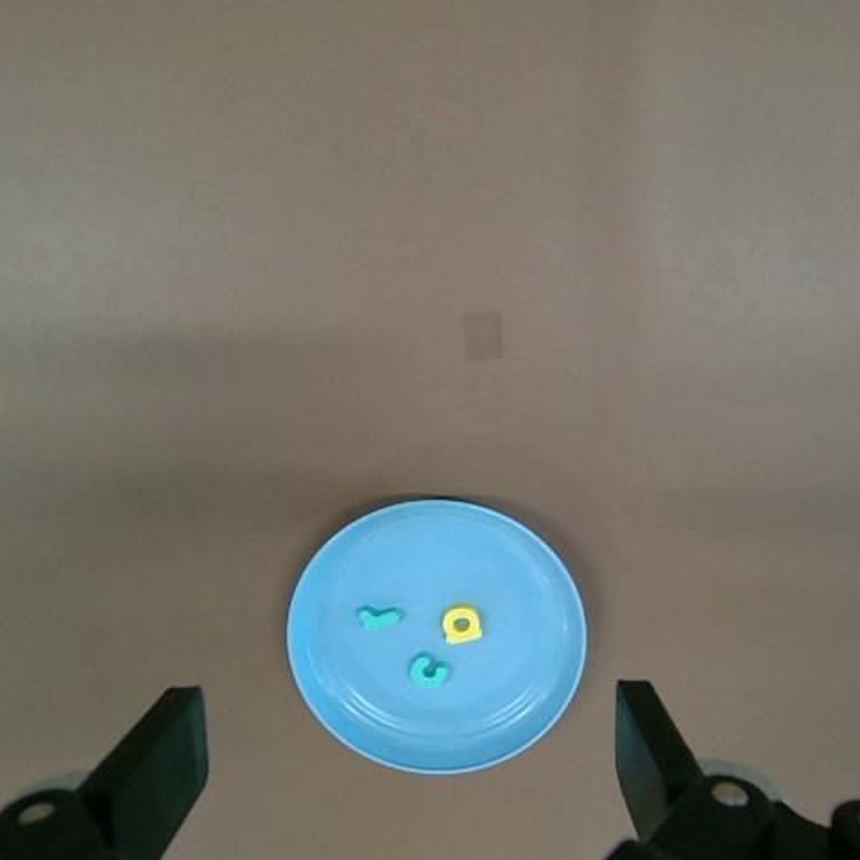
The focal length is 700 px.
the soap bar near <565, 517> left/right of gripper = not in frame
lateral correction for the blue plate near <516, 688> (centimetres) = right 5.0
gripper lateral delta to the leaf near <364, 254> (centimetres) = not in frame
